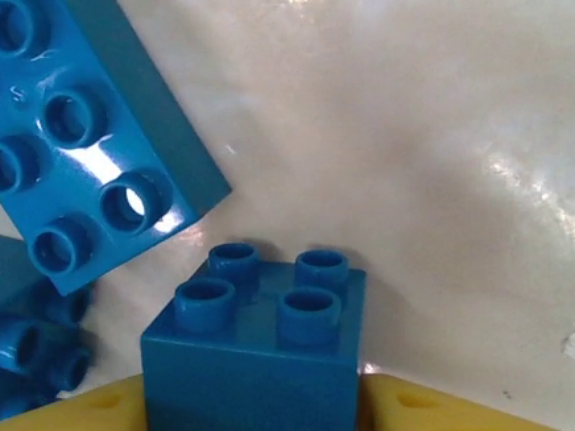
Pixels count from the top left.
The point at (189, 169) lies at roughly three inches from the camera.
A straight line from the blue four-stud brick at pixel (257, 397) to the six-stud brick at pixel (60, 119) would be two inches long.
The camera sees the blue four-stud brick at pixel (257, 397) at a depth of three inches.
